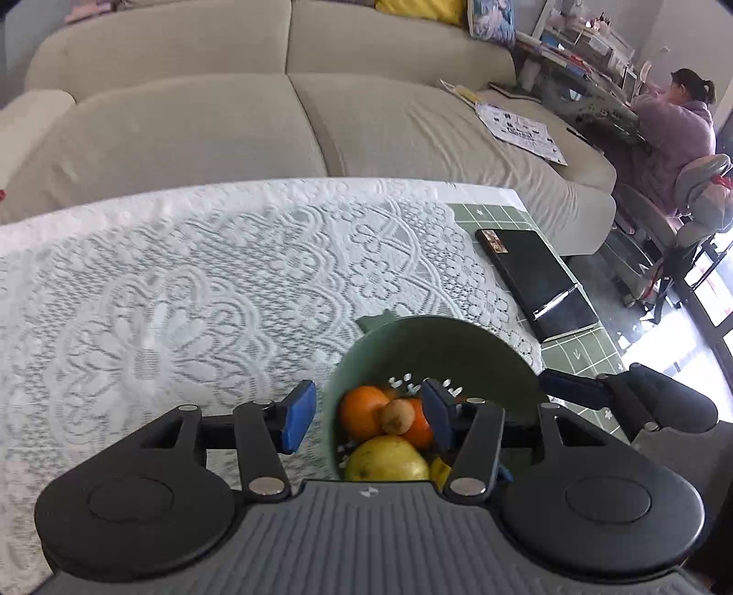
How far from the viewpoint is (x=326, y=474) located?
0.265 meters

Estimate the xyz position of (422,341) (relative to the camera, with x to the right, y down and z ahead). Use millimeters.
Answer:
(48, 32, 301)

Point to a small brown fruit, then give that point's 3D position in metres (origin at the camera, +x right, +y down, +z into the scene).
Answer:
(397,415), at (0.022, 0.082, 0.247)

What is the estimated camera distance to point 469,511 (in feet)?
0.176

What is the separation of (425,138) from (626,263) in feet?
4.143

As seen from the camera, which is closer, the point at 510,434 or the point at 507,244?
the point at 510,434

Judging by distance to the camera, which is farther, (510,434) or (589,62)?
(589,62)

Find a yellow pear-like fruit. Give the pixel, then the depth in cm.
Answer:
(389,460), 22.4 cm

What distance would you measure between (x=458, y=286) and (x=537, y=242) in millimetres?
217

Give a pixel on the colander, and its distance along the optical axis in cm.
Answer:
(440, 347), 30.9 cm

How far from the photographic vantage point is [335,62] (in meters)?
0.935

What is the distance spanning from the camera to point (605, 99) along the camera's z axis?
874mm

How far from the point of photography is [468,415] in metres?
0.106

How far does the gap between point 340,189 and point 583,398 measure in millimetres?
452

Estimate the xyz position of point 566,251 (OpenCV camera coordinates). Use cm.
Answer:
(65.8, -18.3, 99.0)

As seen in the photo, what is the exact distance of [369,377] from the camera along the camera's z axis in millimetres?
295

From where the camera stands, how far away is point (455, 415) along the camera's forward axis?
0.352 ft

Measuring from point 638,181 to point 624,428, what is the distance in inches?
59.26

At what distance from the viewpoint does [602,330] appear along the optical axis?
466 mm

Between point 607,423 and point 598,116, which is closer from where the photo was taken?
point 607,423
